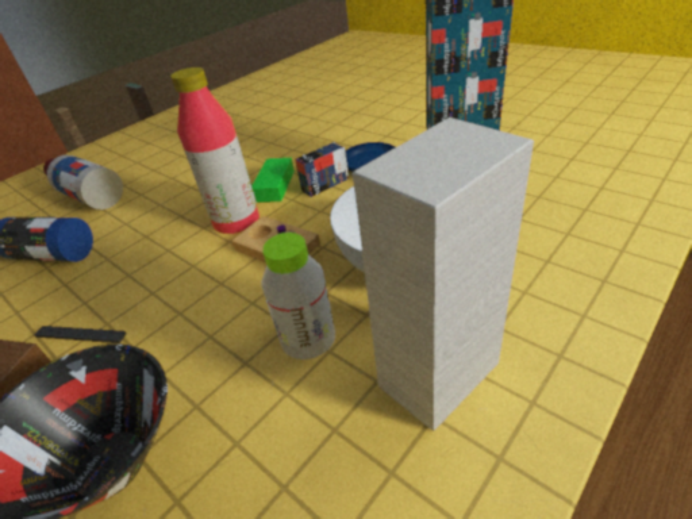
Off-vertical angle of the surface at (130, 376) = 32 deg
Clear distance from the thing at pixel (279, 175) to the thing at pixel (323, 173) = 20 mm
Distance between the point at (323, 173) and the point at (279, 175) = 57 mm
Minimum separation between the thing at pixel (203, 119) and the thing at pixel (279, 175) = 9 mm
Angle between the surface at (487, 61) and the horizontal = 90 deg
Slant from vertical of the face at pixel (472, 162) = 90 deg
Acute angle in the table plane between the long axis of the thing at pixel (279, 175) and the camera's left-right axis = 83 deg
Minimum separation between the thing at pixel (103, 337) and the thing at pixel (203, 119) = 152 mm
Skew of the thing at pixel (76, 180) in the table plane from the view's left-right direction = 36 deg
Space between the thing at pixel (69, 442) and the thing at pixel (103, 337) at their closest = 75 mm
